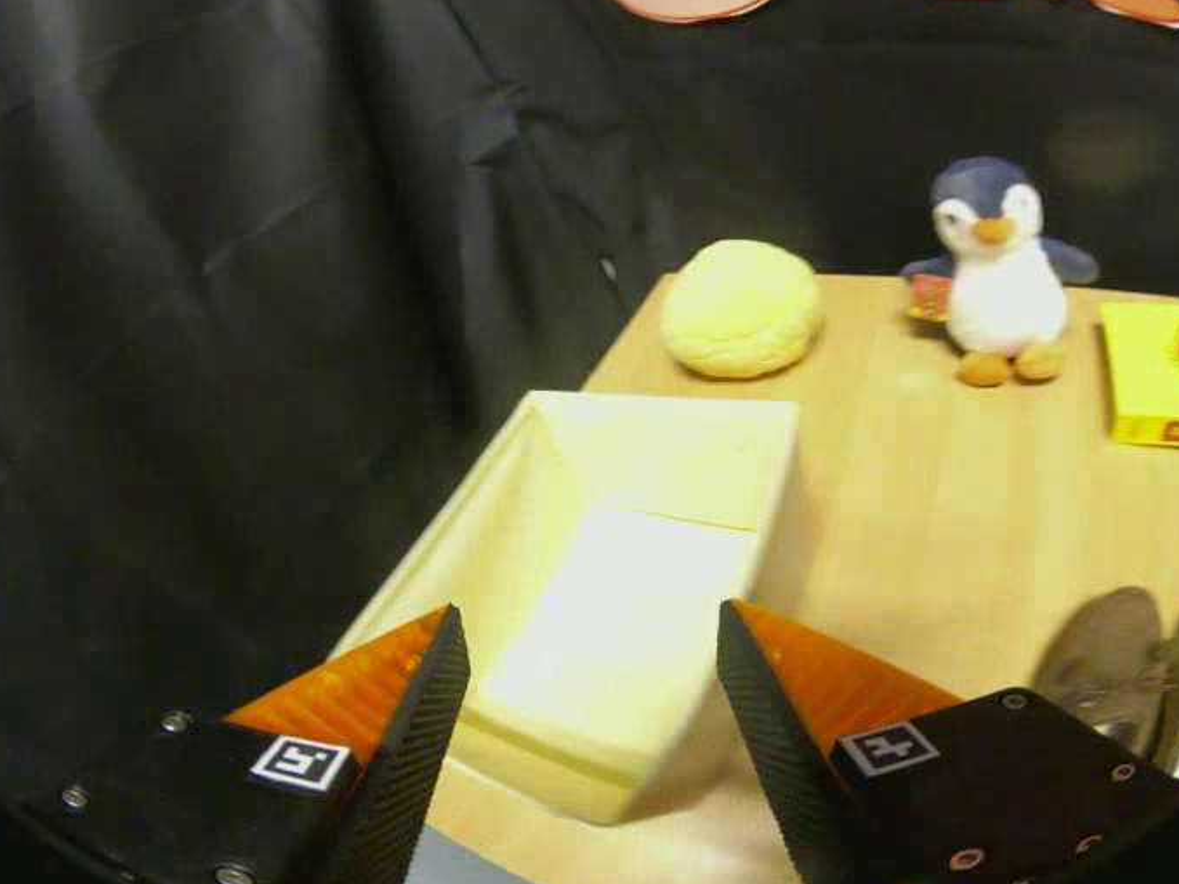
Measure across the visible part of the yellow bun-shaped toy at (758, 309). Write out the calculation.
Real size ≈ 15.6 cm
Endpoints: (664, 309), (820, 309)
Size in the image = 820 − 664 = 156 px
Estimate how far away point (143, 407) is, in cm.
47.5
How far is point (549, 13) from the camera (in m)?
0.696
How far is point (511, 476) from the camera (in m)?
0.404
